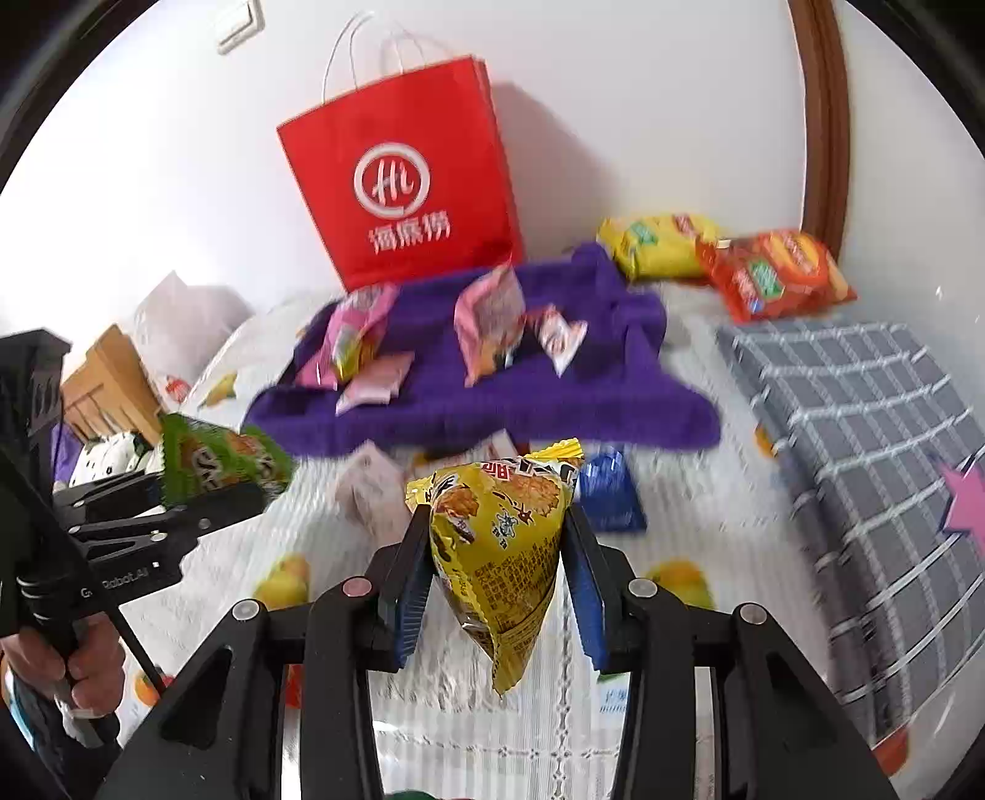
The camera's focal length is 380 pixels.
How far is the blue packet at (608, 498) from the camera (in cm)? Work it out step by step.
Real size ≈ 5.1 cm
Edge pixels: (595, 452), (618, 533)
Size in the image = √((618 - 595)² + (533 - 452)²) = 84 px
Distance = focal length × real size / size in the image = 380 × 5.1 / 84 = 23.1 cm
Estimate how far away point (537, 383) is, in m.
0.30
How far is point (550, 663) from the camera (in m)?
0.16
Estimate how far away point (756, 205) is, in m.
0.40
